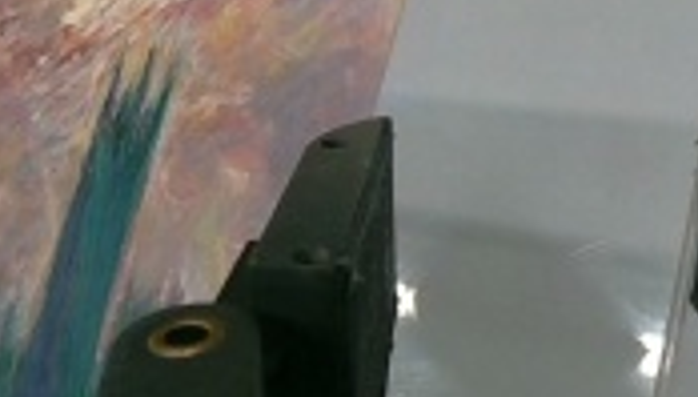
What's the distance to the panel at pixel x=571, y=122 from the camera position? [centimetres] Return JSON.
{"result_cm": 13.7}

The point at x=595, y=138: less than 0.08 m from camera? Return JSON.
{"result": false}

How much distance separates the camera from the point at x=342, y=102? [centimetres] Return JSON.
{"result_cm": 16.4}

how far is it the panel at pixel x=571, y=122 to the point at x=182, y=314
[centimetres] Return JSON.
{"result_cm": 8.2}

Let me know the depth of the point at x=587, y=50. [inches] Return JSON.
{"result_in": 5.5}

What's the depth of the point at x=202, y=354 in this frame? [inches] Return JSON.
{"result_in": 2.8}

